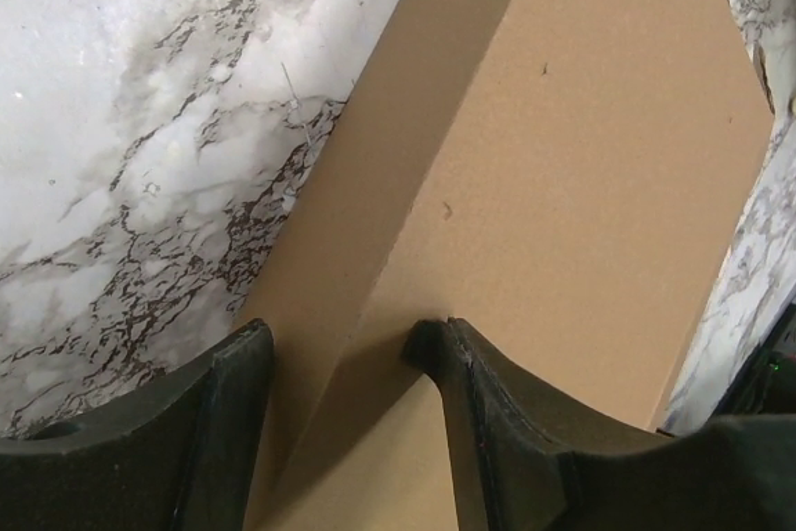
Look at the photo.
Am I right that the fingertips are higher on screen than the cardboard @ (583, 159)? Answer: No.
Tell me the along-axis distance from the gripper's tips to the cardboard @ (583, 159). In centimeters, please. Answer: I'd say 5.6 centimeters.
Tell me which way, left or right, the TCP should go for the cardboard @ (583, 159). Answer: Right.
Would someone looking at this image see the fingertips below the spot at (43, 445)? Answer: No.
